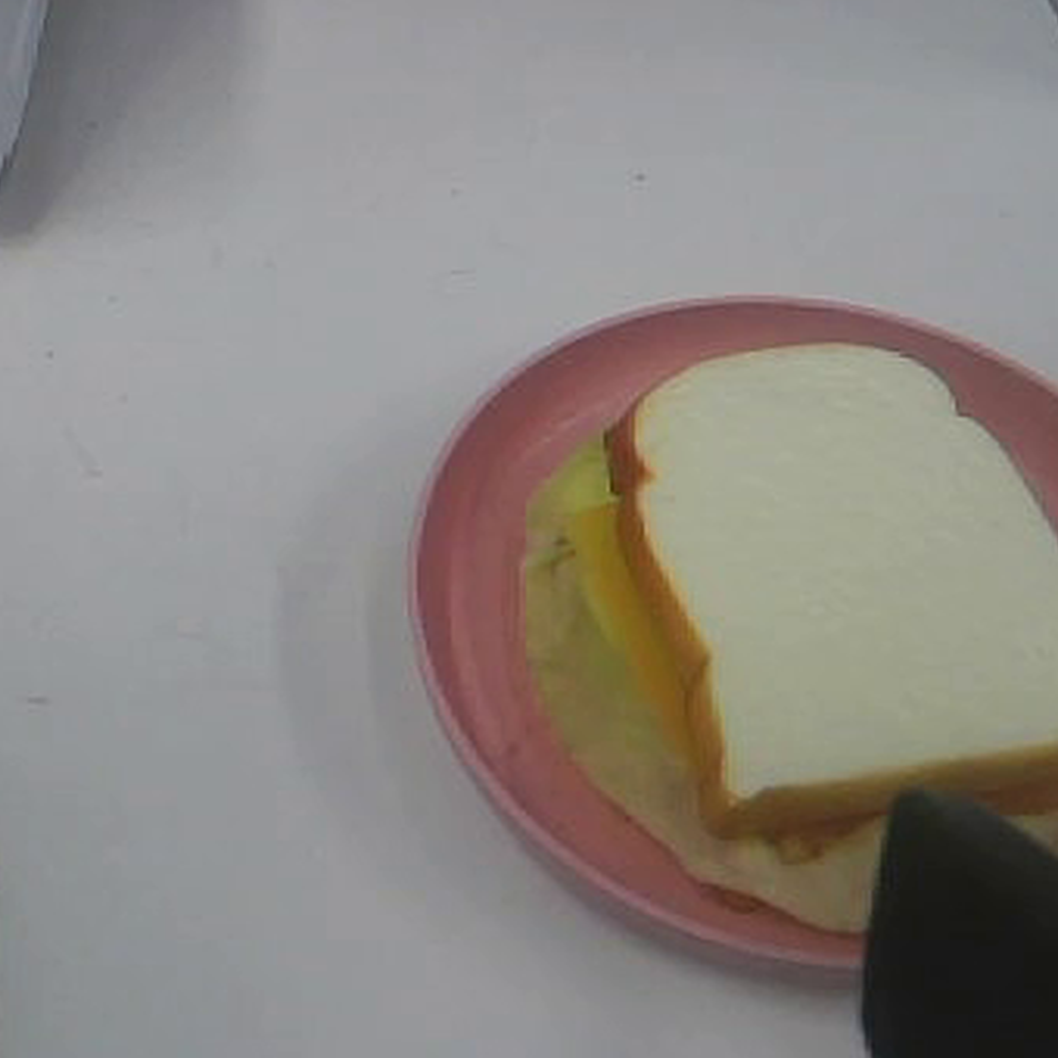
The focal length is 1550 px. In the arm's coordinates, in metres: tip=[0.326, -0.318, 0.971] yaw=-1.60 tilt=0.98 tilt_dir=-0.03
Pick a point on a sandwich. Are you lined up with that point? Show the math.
Sandwich: at (869, 589)
Where the gripper would land, going straight down: below the picture
Gap right in the picture ≈ 0.112 m
Gap up in the picture ≈ 0.156 m
Picture right, in the arm's axes = (cos(yaw), sin(yaw)) = (cos(-1.60), sin(-1.60)) = (-0.029, -1.000)
Picture up, in the arm's axes = (-sin(yaw), cos(yaw)) = (1.000, -0.029)
Move = gap right × picture right + gap up × picture up = 0.112 × (-0.029, -1.000) + 0.156 × (1.000, -0.029) = (0.153, -0.117) m
Goal = tip + move = (0.326, -0.318) + (0.153, -0.117) = (0.479, -0.435) m
Length of the move = √(0.153² + (-0.117)²) = 0.193 m
Lined up (within 0.02 m)? 0.193 ≥ 0.02, so no
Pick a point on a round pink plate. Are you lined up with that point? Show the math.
Round pink plate: at (483, 490)
Where the gripper would land, going straight down: below the picture
Gap right in the picture ≈ 0.023 m
Gap up in the picture ≈ 0.214 m
Picture right, in the arm's axes = (cos(yaw), sin(yaw)) = (cos(-1.60), sin(-1.60)) = (-0.029, -1.000)
Picture up, in the arm's axes = (-sin(yaw), cos(yaw)) = (1.000, -0.029)
Move = gap right × picture right + gap up × picture up = 0.023 × (-0.029, -1.000) + 0.214 × (1.000, -0.029) = (0.213, -0.029) m
Goal = tip + move = (0.326, -0.318) + (0.213, -0.029) = (0.539, -0.347) m
Length of the move = √(0.213² + (-0.029)²) = 0.215 m
Lined up (within 0.02 m)? 0.215 ≥ 0.02, so no
